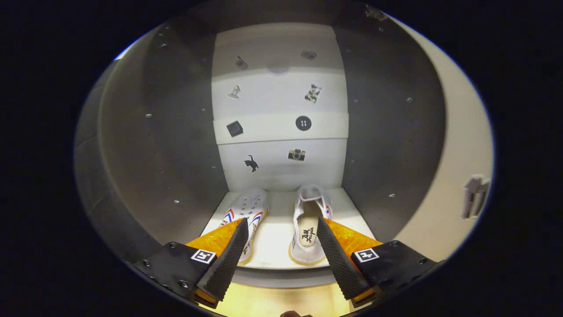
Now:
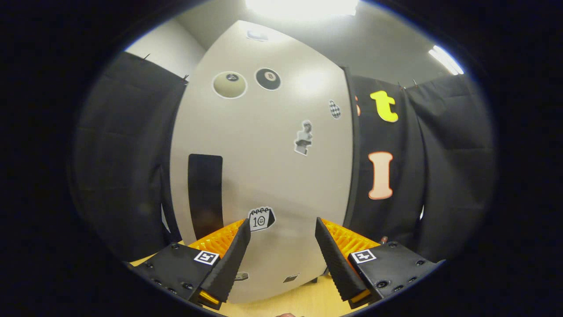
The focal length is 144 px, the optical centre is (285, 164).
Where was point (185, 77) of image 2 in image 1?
out of view
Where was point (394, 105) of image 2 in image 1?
out of view
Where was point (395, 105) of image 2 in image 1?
out of view
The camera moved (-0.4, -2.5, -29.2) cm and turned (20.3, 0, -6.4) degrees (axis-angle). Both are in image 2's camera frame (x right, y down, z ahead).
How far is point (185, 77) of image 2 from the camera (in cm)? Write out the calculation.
Match in image 1: out of view, so can't triangulate
Depth by eye ~ 87.0 cm
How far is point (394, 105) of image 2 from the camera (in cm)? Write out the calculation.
Match in image 1: out of view, so can't triangulate
Depth by eye ~ 61.7 cm
